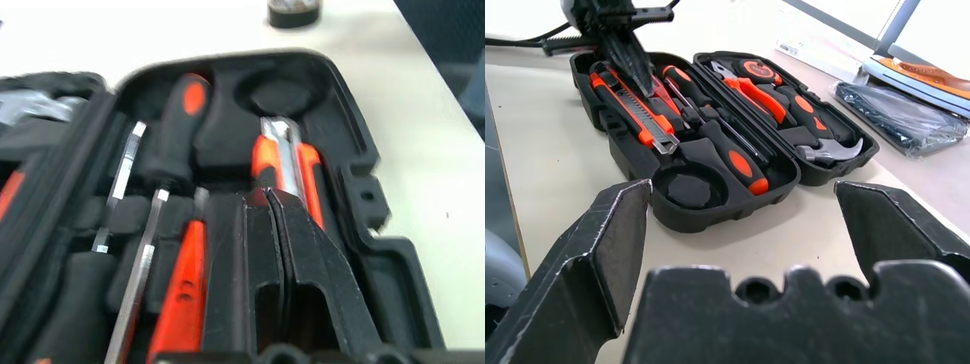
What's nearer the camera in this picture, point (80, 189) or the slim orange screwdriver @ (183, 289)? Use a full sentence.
Between point (80, 189) and the slim orange screwdriver @ (183, 289), the lens is nearest to the slim orange screwdriver @ (183, 289).
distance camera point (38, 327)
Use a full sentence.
From where the picture was taken, point (38, 327) is about 108mm away.
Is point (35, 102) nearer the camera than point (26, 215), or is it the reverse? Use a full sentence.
For point (35, 102) versus point (26, 215), closer to the camera is point (26, 215).
